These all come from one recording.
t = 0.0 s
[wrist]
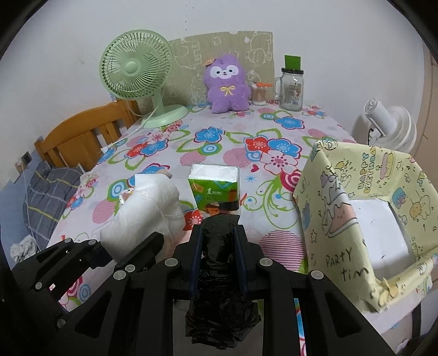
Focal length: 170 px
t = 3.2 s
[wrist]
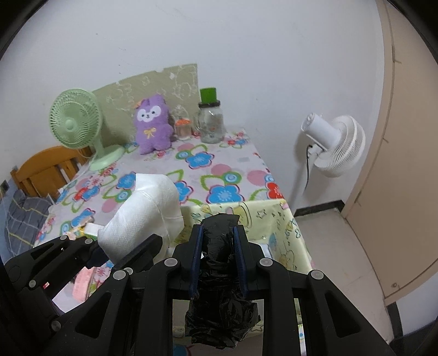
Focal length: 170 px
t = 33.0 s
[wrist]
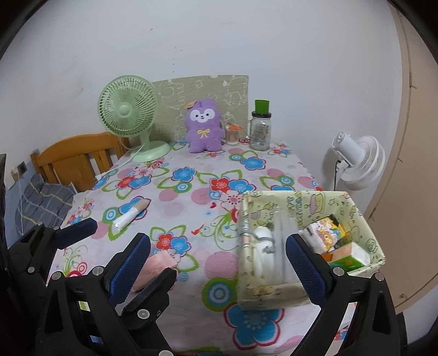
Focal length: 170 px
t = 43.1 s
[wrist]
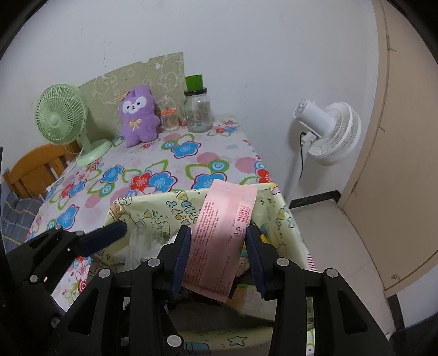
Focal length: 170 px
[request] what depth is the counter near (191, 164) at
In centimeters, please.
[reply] About 39.7 cm
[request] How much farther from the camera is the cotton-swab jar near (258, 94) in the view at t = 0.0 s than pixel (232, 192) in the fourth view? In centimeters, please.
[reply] 36.7 cm
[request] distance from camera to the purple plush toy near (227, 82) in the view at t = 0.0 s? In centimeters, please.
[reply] About 44.8 cm
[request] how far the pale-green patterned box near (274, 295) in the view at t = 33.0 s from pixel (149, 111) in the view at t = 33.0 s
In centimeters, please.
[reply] About 55.8 cm
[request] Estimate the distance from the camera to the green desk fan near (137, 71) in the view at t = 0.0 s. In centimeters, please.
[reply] About 32.6 cm
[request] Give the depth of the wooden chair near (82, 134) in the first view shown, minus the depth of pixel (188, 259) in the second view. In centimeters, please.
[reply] 55.9 cm
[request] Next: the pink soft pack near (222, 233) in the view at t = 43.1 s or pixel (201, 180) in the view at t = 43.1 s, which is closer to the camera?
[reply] The pink soft pack near (222, 233) in the view at t = 43.1 s
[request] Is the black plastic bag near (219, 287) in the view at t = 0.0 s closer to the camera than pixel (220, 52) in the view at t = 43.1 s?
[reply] Yes
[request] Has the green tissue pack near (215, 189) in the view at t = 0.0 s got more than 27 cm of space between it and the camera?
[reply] No
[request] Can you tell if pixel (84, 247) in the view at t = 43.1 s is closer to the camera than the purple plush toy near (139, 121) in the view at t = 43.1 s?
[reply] Yes
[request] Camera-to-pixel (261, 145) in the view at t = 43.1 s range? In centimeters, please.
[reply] About 76.2 cm
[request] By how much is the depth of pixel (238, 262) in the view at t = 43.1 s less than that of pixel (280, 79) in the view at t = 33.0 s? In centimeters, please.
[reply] 46.4 cm
